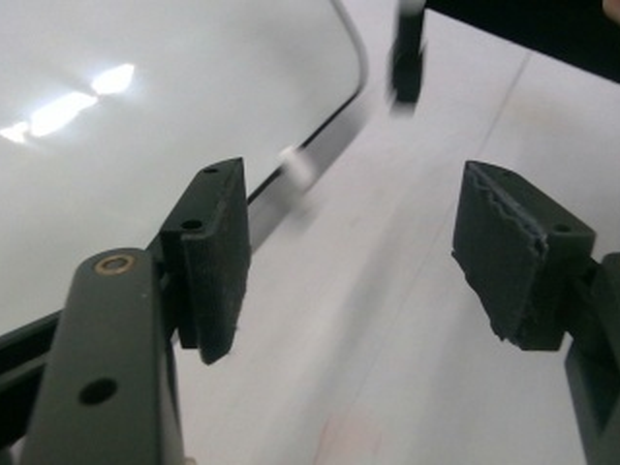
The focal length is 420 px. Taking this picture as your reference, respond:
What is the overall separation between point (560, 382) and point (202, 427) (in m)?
0.171

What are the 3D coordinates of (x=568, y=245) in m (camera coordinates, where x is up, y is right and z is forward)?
(-0.002, 0.049, 0.077)

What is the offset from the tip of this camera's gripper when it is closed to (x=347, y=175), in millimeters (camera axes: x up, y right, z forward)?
(32, 15, 160)

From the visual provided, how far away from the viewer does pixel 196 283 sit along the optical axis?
0.082 m

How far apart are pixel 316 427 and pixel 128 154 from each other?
134 millimetres

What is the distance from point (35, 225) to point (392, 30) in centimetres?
35.2

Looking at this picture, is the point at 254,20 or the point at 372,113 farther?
the point at 372,113

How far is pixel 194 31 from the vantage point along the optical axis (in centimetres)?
19.4

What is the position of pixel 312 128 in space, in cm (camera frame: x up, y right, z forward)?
(5.8, 0.2, 23.7)

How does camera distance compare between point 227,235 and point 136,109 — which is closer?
point 227,235

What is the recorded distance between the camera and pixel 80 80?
0.158 m

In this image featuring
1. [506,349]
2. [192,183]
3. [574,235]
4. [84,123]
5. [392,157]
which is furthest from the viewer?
[392,157]

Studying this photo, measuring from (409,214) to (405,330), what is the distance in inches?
3.05

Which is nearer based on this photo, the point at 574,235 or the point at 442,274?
the point at 574,235

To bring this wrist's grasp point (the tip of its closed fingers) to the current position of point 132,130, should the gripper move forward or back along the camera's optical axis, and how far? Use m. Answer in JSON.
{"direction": "forward", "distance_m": 0.062}

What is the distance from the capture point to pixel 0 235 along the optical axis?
137mm

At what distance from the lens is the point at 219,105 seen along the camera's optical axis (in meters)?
0.198

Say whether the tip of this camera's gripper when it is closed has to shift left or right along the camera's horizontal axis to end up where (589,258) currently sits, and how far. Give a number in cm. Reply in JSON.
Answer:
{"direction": "right", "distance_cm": 4.4}

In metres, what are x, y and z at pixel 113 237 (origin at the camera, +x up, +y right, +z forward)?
(-0.002, -0.073, 0.159)

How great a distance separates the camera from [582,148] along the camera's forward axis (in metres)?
0.325

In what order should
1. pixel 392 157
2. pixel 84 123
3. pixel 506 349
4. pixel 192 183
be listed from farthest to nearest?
pixel 392 157, pixel 506 349, pixel 84 123, pixel 192 183

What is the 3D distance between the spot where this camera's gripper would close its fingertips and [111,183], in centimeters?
10.0

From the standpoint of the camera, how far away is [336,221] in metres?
0.242

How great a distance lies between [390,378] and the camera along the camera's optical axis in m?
0.191

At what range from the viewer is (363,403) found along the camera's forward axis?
18.3cm

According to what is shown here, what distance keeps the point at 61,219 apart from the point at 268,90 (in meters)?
0.118

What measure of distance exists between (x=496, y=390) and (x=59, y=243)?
19.5 centimetres
